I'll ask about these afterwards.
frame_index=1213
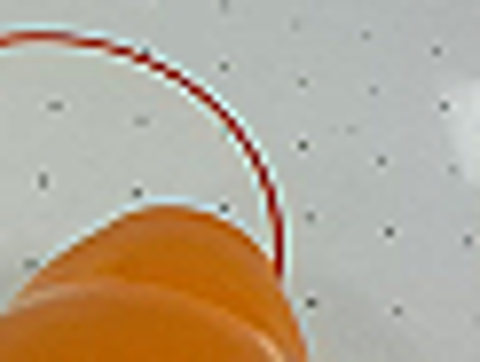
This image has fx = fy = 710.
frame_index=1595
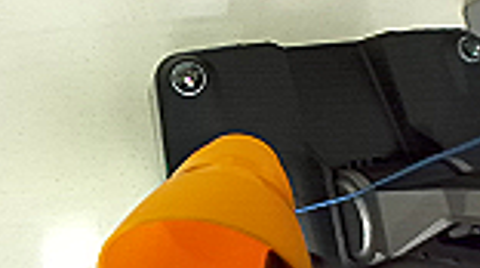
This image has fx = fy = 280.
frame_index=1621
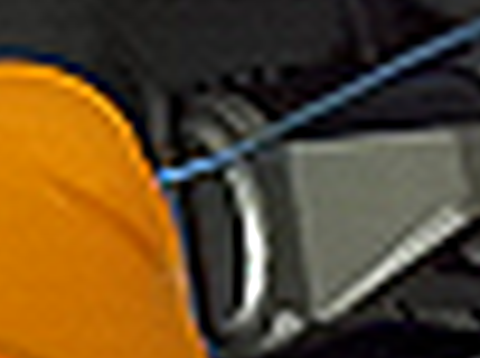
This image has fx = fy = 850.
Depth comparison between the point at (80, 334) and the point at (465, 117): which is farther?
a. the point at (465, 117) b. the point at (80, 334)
a. the point at (465, 117)
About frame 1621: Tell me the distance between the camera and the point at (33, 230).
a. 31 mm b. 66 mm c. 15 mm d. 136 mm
d. 136 mm
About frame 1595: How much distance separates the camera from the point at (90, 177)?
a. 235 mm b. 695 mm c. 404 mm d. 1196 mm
b. 695 mm
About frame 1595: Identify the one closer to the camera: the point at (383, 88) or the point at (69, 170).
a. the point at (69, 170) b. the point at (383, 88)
b. the point at (383, 88)
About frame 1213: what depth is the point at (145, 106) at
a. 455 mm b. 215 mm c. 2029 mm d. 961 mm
b. 215 mm
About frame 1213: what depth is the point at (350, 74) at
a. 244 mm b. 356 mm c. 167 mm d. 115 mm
a. 244 mm
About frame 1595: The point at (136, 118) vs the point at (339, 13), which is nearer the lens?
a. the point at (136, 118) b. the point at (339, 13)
a. the point at (136, 118)
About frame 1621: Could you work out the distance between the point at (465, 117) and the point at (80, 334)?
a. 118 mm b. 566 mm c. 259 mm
c. 259 mm
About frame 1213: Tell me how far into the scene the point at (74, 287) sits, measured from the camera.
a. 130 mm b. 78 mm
a. 130 mm
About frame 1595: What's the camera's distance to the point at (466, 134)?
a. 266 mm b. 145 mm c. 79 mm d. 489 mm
d. 489 mm
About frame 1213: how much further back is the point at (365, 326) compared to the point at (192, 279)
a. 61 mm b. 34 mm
a. 61 mm
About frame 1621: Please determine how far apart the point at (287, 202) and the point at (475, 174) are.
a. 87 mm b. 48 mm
a. 87 mm
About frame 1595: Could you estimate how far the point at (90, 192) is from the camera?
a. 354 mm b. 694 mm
b. 694 mm
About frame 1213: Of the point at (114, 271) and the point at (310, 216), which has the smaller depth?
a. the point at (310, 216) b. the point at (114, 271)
b. the point at (114, 271)
